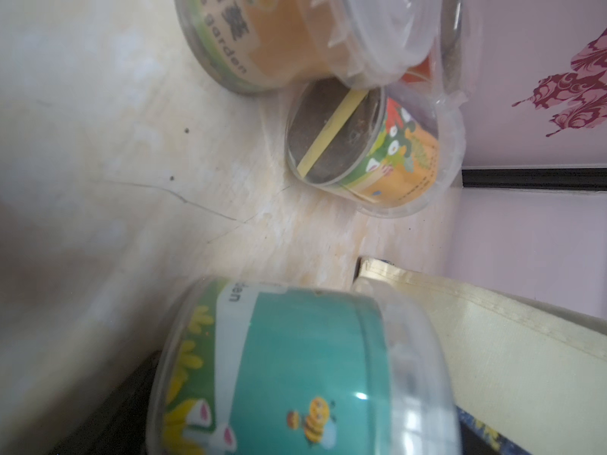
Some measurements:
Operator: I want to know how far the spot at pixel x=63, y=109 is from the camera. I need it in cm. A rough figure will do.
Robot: The spot at pixel x=63, y=109 sits about 6 cm away.
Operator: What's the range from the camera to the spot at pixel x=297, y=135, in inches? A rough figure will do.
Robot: 5 in.
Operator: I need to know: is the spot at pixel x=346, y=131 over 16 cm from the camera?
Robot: no
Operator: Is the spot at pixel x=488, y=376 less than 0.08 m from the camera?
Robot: no
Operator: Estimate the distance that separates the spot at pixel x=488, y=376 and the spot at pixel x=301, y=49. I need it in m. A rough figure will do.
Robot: 0.20 m
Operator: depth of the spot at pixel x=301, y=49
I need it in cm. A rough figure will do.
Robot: It's about 7 cm away.
